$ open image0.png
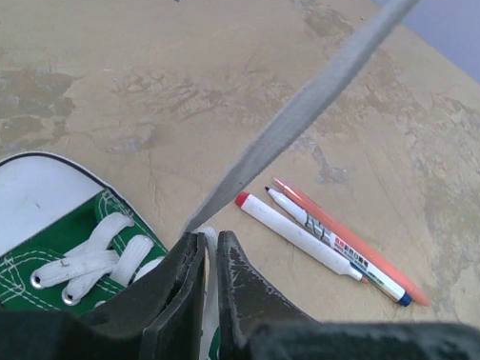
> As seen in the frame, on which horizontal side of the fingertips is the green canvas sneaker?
Left.
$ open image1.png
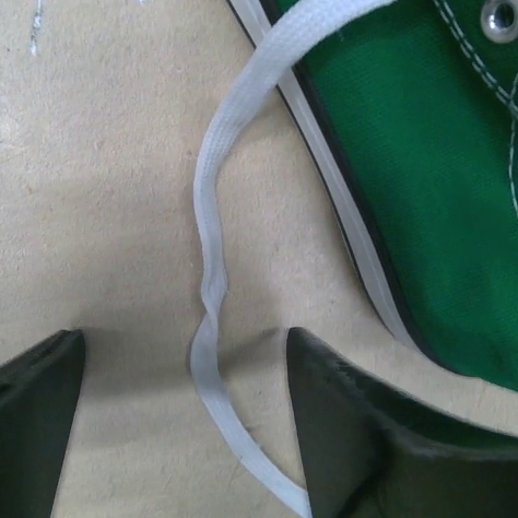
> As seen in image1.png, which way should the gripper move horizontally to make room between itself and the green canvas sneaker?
Left.
